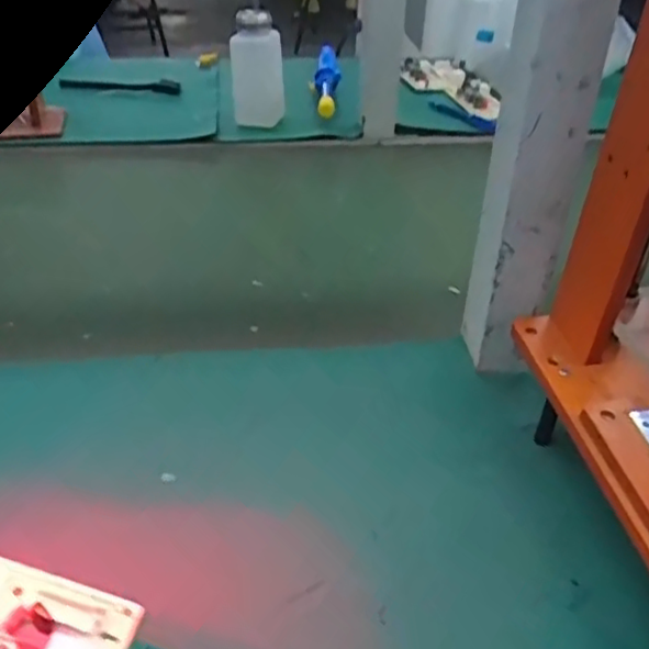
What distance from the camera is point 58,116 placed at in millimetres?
884

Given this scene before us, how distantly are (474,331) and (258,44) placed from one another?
507mm

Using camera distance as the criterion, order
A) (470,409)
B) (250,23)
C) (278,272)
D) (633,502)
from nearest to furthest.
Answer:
(633,502), (470,409), (278,272), (250,23)

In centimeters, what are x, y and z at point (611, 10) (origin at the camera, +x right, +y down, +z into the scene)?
(14.4, -15.8, 36.3)

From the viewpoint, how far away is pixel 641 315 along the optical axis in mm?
458

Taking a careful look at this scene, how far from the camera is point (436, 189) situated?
28.92 inches

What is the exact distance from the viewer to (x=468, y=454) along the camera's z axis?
18.53 inches

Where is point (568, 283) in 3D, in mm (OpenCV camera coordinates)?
(152, -25, 449)

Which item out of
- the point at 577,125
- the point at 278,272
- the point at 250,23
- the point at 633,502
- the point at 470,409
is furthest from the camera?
the point at 250,23

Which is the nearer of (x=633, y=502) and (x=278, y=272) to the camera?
(x=633, y=502)

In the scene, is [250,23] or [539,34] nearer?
[539,34]

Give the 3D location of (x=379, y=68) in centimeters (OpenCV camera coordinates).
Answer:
(6.3, -29.5, 82.8)

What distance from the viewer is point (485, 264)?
479mm

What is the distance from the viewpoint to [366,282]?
649 mm

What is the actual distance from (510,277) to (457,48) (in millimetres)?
807

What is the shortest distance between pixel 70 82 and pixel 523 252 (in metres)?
0.83

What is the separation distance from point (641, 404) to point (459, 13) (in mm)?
905

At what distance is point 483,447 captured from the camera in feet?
1.55

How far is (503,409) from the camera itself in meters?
0.49

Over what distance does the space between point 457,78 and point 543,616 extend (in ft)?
2.81

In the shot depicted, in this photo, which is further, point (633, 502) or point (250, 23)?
point (250, 23)

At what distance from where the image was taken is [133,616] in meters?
0.29

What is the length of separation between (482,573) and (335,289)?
308 millimetres
